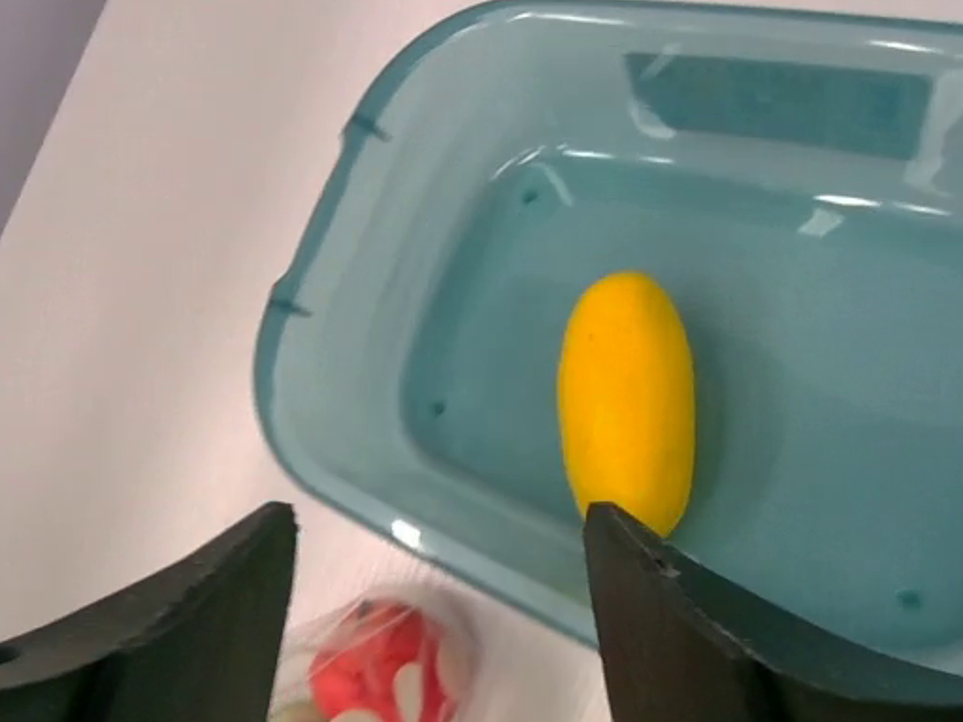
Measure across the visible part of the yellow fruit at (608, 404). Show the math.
Real size ≈ 5.7 cm
Edge pixels: (558, 404), (694, 404)
Size in pixels = 694 − 558 = 136 px
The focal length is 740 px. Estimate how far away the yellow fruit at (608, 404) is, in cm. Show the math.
Depth = focal length × real size / size in pixels = 740 × 5.7 / 136 = 31.0 cm
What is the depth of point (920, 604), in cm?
29.2
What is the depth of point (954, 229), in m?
0.313
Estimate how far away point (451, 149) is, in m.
0.389
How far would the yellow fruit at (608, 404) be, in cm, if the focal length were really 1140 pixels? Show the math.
Depth = focal length × real size / size in pixels = 1140 × 5.7 / 136 = 47.8 cm
